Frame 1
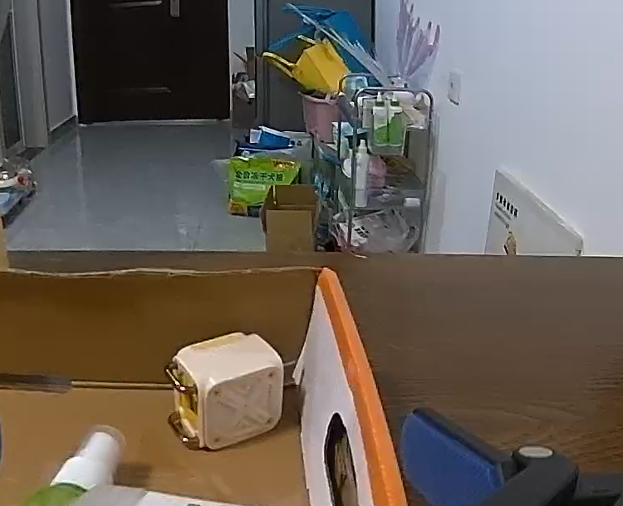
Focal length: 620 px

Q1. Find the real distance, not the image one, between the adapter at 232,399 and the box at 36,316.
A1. About 11.2 cm.

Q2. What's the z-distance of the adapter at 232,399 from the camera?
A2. About 26.4 cm.

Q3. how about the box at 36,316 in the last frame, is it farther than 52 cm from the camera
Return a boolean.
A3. False

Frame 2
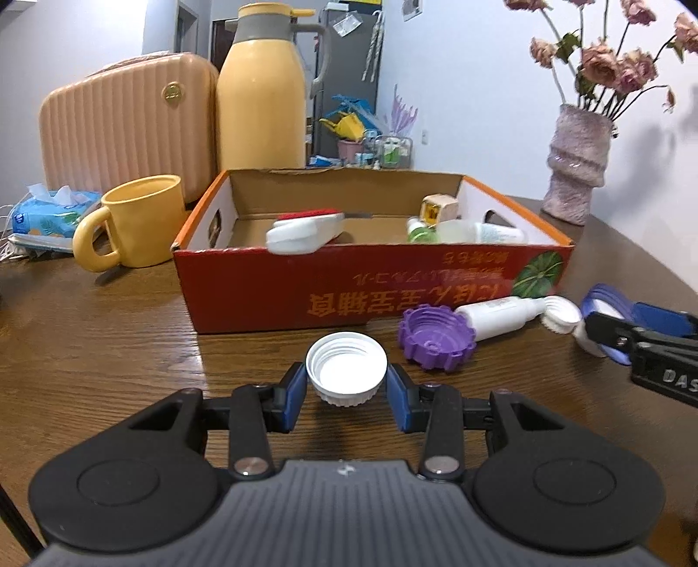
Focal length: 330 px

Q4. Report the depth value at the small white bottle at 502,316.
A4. About 22.7 cm.

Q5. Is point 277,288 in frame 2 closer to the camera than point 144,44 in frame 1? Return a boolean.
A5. True

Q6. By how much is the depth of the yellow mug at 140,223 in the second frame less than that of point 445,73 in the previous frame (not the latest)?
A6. 149.0 cm.

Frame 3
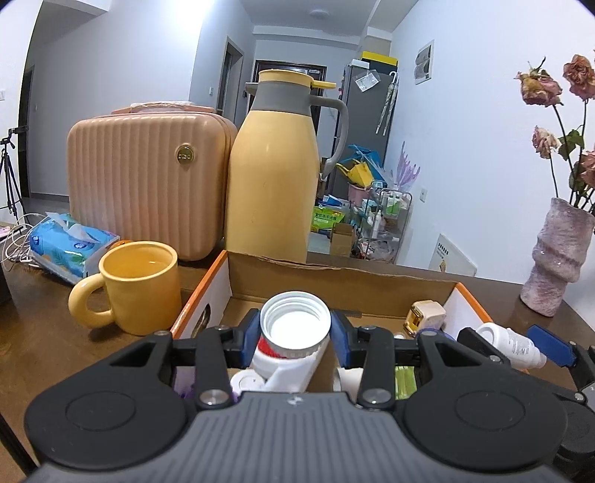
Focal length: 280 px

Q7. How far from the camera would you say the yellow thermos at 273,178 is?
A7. About 36.8 cm.

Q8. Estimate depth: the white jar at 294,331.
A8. About 14.2 cm.

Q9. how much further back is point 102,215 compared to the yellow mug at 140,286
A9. About 13.8 cm.

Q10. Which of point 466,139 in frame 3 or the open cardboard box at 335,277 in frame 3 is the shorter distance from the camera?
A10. The open cardboard box at 335,277 in frame 3.

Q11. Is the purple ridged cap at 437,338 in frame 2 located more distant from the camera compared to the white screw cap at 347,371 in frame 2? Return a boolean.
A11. True

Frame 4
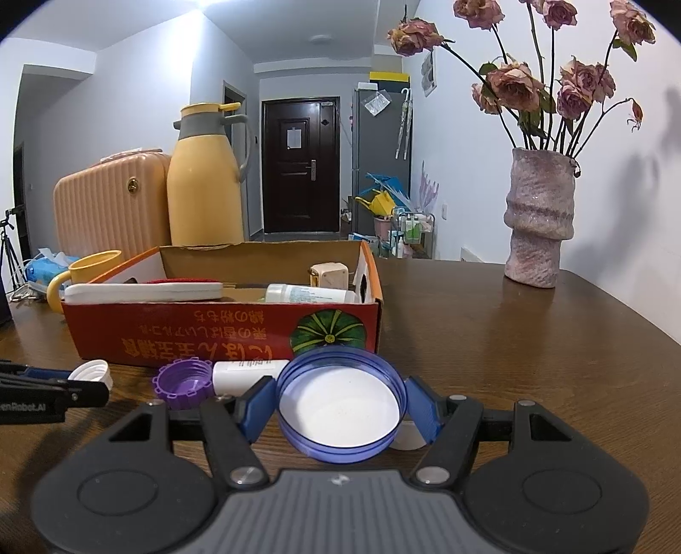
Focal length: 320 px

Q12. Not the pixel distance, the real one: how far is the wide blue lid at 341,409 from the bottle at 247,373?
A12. About 10.9 cm.

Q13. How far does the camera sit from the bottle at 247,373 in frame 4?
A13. About 22.3 cm.

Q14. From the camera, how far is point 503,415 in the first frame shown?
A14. About 30.9 cm.

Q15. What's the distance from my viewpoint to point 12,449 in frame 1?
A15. About 25.5 cm.

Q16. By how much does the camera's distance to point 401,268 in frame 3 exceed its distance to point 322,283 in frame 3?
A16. About 17.5 cm.

